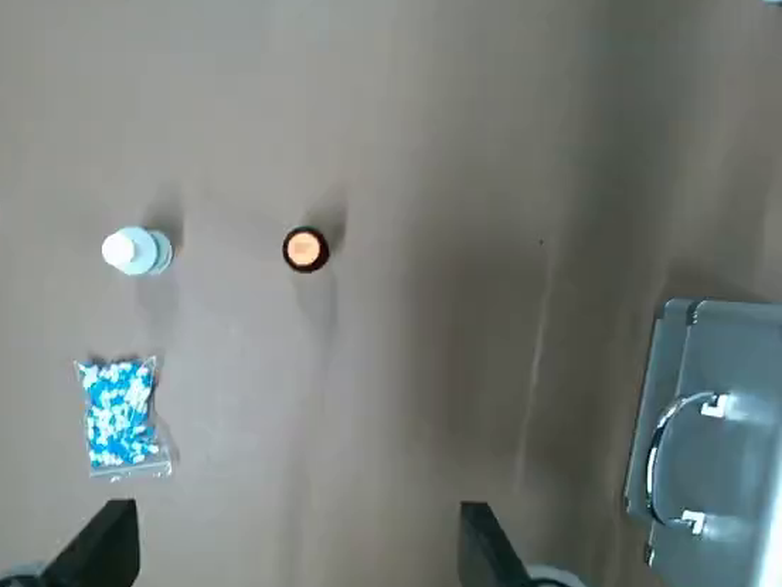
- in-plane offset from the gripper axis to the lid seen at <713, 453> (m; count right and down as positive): [0.30, 0.08]
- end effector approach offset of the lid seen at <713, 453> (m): 0.27
